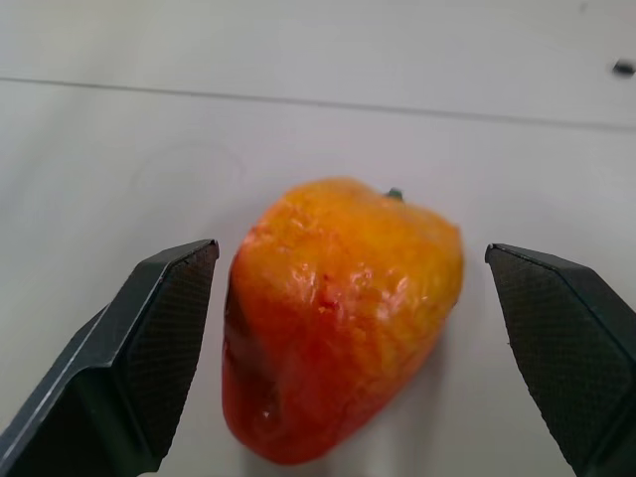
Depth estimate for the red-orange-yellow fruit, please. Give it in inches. 3.1 in.
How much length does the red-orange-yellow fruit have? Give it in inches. 2.7 in.
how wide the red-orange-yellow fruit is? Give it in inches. 1.8 in.
